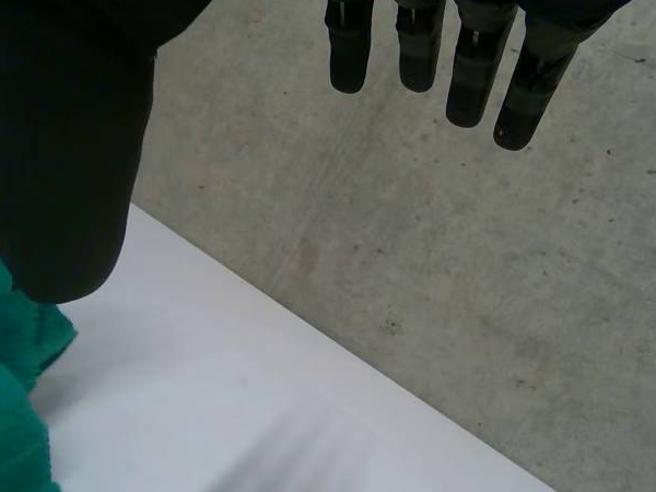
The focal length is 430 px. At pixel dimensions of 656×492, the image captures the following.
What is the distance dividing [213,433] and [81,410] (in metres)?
0.109

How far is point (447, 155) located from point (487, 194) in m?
0.081

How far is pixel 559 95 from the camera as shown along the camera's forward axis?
0.586m

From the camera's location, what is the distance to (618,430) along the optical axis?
582mm

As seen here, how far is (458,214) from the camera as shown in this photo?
0.640m

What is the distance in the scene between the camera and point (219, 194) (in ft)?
2.547

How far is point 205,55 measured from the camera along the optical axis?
0.772 metres

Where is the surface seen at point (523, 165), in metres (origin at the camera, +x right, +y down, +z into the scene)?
(0.277, -0.114, 0.607)

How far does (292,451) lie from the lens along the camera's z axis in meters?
0.410

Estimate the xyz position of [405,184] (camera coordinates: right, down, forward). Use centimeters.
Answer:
(11.9, -9.5, 66.5)

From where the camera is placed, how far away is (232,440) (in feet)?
1.261

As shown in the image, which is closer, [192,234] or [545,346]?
[545,346]

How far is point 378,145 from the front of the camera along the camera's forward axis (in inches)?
26.60

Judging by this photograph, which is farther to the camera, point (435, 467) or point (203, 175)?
point (203, 175)

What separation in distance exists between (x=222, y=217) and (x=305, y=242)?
0.167m

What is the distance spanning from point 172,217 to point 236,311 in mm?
286

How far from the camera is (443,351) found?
657mm

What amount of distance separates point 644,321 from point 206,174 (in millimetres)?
718

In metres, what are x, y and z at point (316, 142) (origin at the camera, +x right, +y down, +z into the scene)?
(-0.019, -0.170, 0.710)

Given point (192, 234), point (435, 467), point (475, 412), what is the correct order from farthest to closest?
point (192, 234) → point (475, 412) → point (435, 467)

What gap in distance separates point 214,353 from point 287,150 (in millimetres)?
372

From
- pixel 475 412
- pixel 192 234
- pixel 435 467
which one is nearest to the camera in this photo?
pixel 435 467
